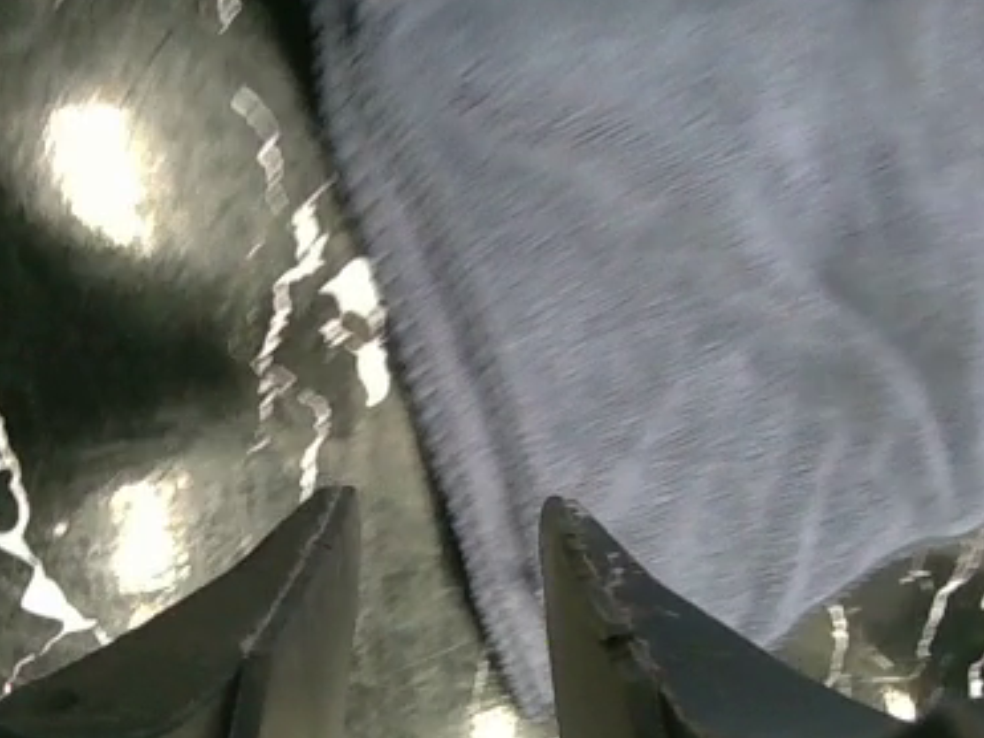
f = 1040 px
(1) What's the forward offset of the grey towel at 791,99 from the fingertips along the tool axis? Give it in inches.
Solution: 4.4 in along the approach axis.
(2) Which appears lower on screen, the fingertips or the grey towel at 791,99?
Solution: In the frame, the fingertips appear lower than the grey towel at 791,99.
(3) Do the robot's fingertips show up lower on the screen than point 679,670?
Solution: No.
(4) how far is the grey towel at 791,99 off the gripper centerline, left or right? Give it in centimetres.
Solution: 7.2 cm right, more or less.
